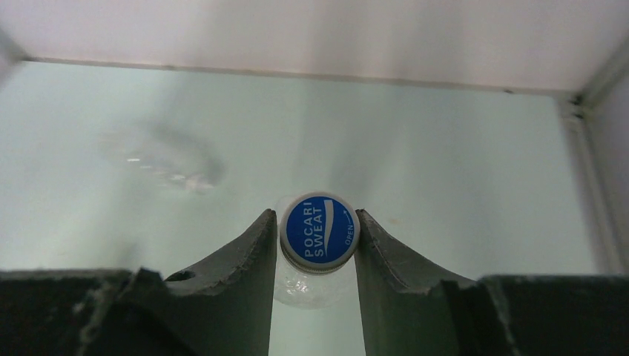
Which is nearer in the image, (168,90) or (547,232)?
(547,232)

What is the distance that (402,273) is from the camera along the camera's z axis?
76 millimetres

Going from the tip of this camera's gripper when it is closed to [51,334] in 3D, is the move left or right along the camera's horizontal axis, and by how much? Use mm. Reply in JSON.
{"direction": "left", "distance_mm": 26}

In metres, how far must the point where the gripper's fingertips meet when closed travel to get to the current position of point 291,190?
0.347

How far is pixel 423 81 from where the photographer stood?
598mm

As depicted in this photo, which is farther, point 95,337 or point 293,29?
point 293,29

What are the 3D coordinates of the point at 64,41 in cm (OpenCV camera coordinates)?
(-54.5, -29.5, 68.1)

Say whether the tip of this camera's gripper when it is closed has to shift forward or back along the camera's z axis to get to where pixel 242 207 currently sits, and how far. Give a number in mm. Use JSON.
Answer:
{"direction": "forward", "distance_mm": 336}

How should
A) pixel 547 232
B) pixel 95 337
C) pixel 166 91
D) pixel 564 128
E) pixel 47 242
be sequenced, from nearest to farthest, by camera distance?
1. pixel 95 337
2. pixel 547 232
3. pixel 47 242
4. pixel 564 128
5. pixel 166 91

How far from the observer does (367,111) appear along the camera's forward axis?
564mm

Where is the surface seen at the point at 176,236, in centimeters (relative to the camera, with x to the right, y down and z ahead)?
(-20.8, 8.5, 47.0)

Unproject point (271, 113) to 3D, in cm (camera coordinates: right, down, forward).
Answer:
(-8.4, -11.9, 58.1)

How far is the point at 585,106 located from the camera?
0.550 meters

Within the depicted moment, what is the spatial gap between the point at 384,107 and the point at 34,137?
0.659 m

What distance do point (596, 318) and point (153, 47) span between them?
0.771m

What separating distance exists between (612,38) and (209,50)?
67.7 cm

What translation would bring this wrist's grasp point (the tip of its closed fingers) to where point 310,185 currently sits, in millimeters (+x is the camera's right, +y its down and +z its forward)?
(-10, -8, 347)

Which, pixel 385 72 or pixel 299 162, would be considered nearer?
pixel 299 162

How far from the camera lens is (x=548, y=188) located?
1.515 ft

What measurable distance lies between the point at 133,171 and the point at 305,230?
0.524m

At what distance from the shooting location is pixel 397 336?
0.207 feet

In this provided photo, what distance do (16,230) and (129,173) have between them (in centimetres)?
18.4

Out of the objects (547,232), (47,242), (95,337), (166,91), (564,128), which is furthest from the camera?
(166,91)

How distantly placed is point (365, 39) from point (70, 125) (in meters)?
0.579

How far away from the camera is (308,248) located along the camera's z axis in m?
0.113

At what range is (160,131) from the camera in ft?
1.902

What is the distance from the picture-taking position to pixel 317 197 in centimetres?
11.9
